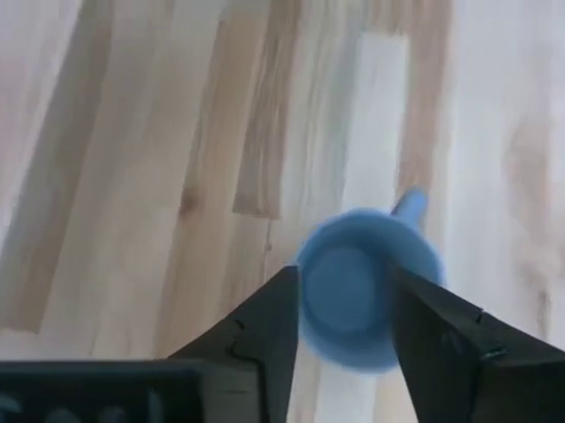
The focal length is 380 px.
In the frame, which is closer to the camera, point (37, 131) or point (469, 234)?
point (37, 131)

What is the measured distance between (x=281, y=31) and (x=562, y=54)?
0.849ft

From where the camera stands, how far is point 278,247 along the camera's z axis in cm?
30.9

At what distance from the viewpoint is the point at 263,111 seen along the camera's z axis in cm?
33.4

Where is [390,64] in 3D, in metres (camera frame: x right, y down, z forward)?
(0.097, -0.133, 0.338)

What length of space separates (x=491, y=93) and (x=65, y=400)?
1.243ft

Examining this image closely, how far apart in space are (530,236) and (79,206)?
0.374 m

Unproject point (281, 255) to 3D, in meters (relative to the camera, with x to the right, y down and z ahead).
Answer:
(0.000, 0.036, 0.308)

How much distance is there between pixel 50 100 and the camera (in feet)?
0.587

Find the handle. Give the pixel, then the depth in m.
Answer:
(409,208), 0.229 m

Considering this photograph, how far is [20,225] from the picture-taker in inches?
12.63

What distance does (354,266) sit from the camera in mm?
291

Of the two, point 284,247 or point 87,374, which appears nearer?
point 87,374

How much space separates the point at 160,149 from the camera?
1.083ft

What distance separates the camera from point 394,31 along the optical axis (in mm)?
345

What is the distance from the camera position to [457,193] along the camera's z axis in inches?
12.29

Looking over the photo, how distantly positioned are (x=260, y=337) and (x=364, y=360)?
0.159 m

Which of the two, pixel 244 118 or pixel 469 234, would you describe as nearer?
pixel 469 234
